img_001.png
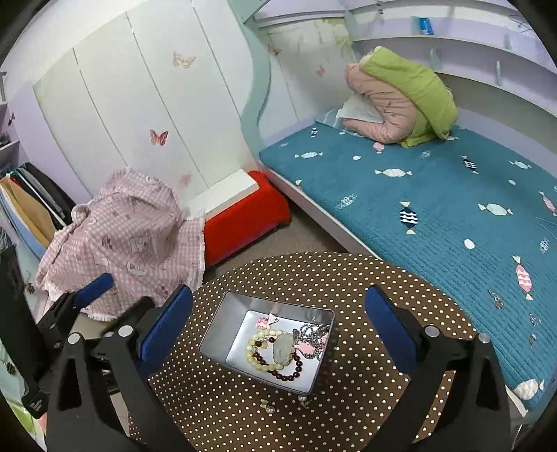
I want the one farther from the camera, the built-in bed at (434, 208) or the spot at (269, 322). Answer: the built-in bed at (434, 208)
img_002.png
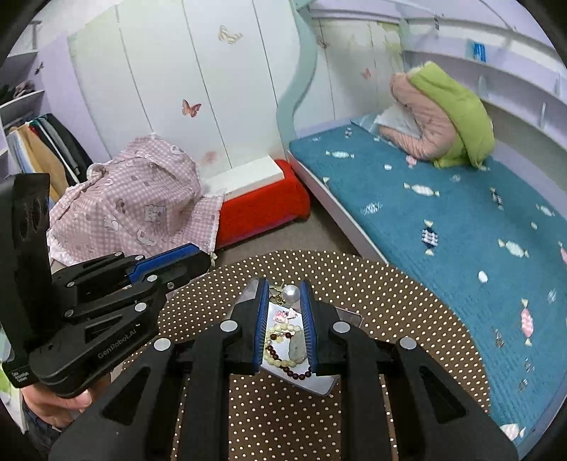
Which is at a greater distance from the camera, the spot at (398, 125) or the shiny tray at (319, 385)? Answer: the spot at (398, 125)
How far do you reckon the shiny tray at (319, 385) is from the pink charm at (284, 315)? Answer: 12.9 centimetres
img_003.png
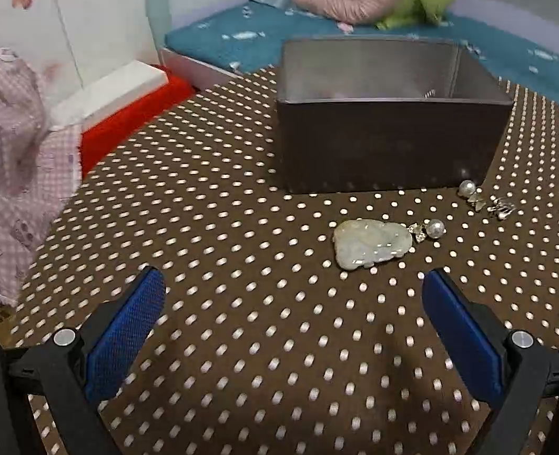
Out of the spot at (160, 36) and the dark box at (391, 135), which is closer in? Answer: the dark box at (391, 135)
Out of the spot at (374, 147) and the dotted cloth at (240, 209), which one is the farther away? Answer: the dotted cloth at (240, 209)
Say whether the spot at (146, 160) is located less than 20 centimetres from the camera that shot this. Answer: nope
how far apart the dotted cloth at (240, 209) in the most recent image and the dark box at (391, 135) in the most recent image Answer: 10.3 centimetres
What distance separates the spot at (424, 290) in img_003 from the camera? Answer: 11.3 centimetres
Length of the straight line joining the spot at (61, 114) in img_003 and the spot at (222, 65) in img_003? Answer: 66.2 centimetres
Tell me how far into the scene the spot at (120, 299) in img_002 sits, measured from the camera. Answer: 8.8 centimetres
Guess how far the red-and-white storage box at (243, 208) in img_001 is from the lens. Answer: 123.9 centimetres
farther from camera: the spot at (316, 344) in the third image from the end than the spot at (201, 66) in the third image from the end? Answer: nope
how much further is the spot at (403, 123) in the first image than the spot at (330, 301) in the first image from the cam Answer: 58.7 centimetres
